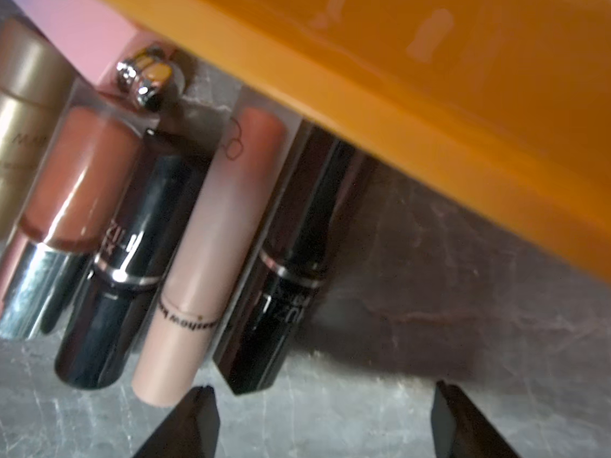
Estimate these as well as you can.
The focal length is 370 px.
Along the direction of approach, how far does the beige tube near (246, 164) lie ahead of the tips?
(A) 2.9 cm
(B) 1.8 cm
A
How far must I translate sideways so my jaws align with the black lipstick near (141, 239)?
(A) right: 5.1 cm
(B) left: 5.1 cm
B
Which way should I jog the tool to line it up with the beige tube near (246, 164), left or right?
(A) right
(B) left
B
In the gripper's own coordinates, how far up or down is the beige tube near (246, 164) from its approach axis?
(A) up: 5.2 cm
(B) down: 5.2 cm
A
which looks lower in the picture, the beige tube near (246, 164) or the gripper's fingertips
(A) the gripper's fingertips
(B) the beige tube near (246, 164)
A
